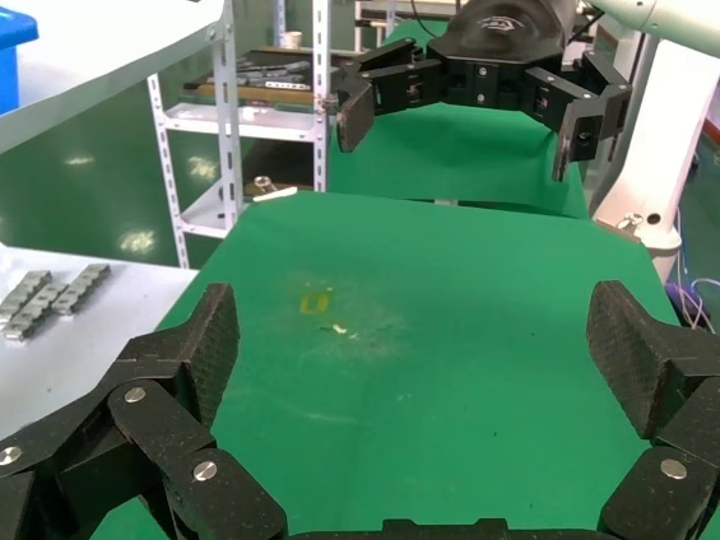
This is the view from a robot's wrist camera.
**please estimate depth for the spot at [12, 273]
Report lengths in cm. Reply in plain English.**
The depth of the spot at [12, 273] is 81.1cm.

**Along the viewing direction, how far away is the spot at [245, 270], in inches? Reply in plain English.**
From the lens, the spot at [245, 270] is about 26.6in away.

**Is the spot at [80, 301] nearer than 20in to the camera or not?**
No

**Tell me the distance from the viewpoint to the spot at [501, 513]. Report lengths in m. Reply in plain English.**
In camera coordinates, the spot at [501, 513] has a depth of 0.435m.

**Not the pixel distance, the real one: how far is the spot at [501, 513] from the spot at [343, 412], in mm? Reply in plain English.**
The estimated distance from the spot at [343, 412] to the spot at [501, 513] is 160mm.

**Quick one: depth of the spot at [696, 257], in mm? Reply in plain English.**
In this image, the depth of the spot at [696, 257] is roughly 2173mm.

